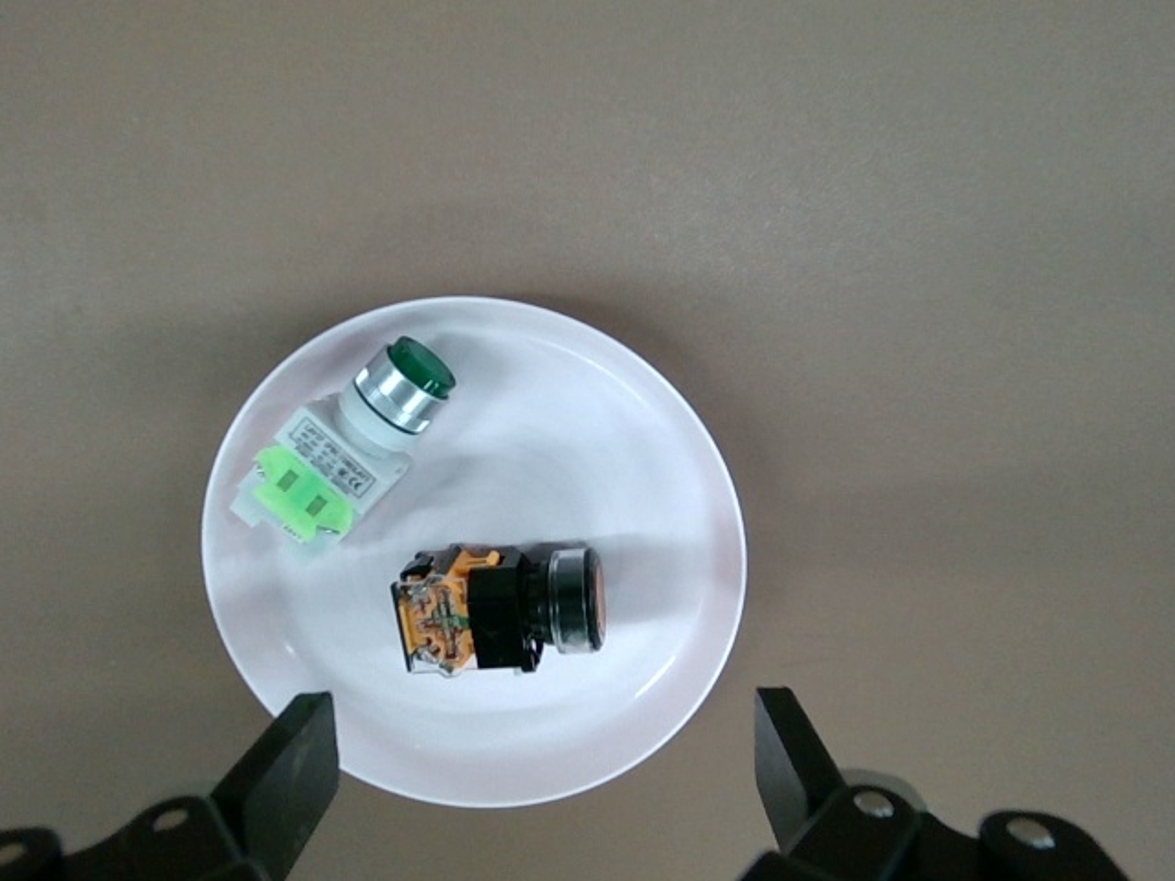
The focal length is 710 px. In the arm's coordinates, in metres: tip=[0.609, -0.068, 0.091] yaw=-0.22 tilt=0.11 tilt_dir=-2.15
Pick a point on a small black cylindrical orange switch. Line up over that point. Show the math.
Small black cylindrical orange switch: at (492, 615)
Where the gripper would land: (564, 582)
Gap right in the image ≈ -0.022 m
Gap up in the image ≈ -0.010 m
Image right, in the arm's axes = (cos(yaw), sin(yaw)) = (cos(-0.22), sin(-0.22)) = (0.976, -0.218)
Image up, in the arm's axes = (-sin(yaw), cos(yaw)) = (0.218, 0.976)
Move = gap right · image right + gap up · image up = -0.022 · (0.976, -0.218) + (-0.010) · (0.218, 0.976) = (-0.024, -0.005) m
New position = tip + move = (0.609, -0.068) + (-0.024, -0.005) = (0.585, -0.073) m
Distance to move = √((-0.024)² + (-0.005)²) = 0.025 m
Lined up to begin with (within 0.02 m)? 0.025 ≥ 0.02, so no
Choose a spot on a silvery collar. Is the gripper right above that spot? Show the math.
Silvery collar: at (399, 391)
Where the gripper would land: (564, 582)
Gap right in the image ≈ -0.050 m
Gap up in the image ≈ 0.063 m
Image right, in the arm's axes = (cos(yaw), sin(yaw)) = (cos(-0.22), sin(-0.22)) = (0.976, -0.218)
Image up, in the arm's axes = (-sin(yaw), cos(yaw)) = (0.218, 0.976)
Move = gap right · image right + gap up · image up = -0.050 · (0.976, -0.218) + 0.063 · (0.218, 0.976) = (-0.035, 0.072) m
New position = tip + move = (0.609, -0.068) + (-0.035, 0.072) = (0.574, 0.004) m
Distance to move = √((-0.035)² + 0.072²) = 0.080 m
Lined up (within 0.02 m)? 0.080 ≥ 0.02, so no
